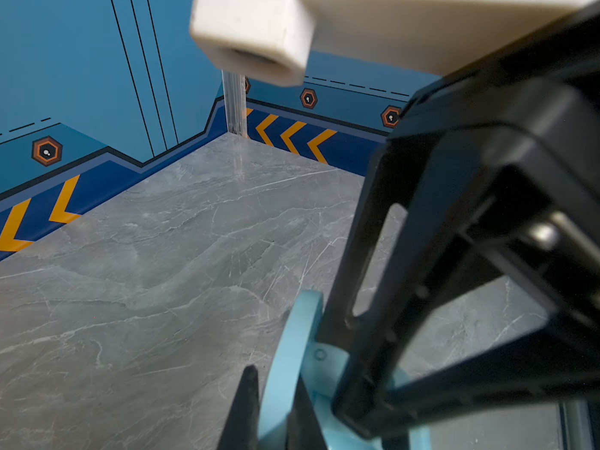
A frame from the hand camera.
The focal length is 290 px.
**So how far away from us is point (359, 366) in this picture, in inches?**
About 3 inches.

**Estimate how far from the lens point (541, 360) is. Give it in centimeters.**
About 8 centimeters.

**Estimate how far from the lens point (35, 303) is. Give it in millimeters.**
About 359 millimeters.

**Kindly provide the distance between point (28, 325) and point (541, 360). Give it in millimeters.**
About 488 millimeters.

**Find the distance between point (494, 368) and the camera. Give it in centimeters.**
About 8 centimeters.

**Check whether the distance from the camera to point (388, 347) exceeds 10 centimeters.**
No.

